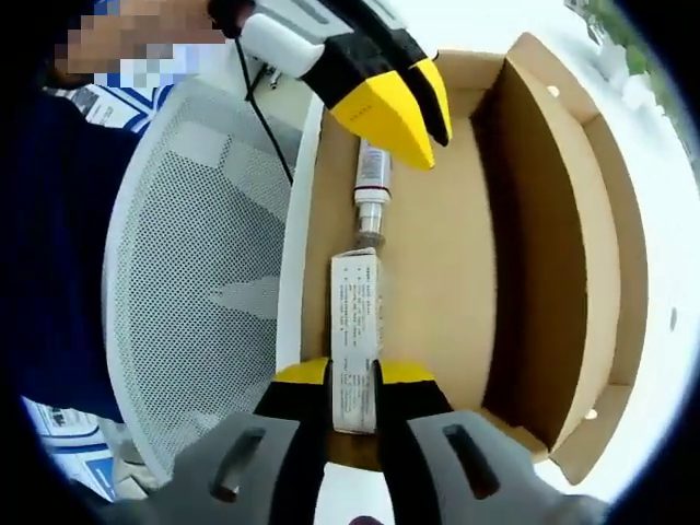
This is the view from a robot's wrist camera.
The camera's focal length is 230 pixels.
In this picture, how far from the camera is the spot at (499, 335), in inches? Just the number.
6.0
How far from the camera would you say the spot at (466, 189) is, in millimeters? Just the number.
181
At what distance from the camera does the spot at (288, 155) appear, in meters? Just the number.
0.254
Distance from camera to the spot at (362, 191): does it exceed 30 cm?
No.
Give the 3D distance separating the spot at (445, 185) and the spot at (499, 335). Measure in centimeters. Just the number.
13.8
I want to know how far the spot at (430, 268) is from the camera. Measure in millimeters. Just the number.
181
